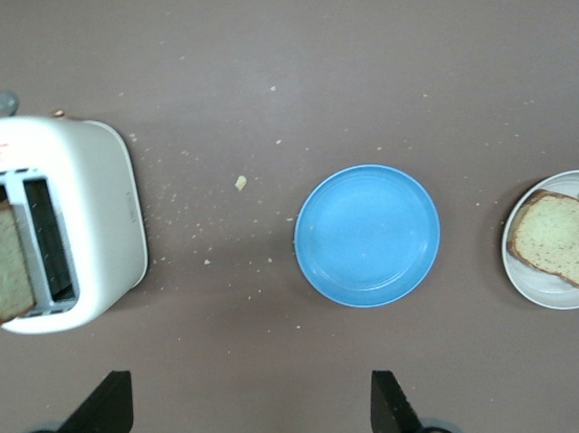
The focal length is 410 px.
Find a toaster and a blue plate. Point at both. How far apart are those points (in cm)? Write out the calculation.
Toaster: pixel (98, 221), depth ≈ 42.3 cm
Blue plate: pixel (368, 233), depth ≈ 57.1 cm
Difference in the image plane ≈ 31.4 cm
Depth difference = 57.1 − 42.3 = 14.8 cm
Distance = √(difference in the image plane² + depth difference²) = √(31.4² + 14.8²) = 34.7 cm
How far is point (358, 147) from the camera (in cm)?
55.4
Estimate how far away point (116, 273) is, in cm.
45.5
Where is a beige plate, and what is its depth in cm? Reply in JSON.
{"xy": [537, 285], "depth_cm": 58.4}
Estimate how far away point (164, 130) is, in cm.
54.3
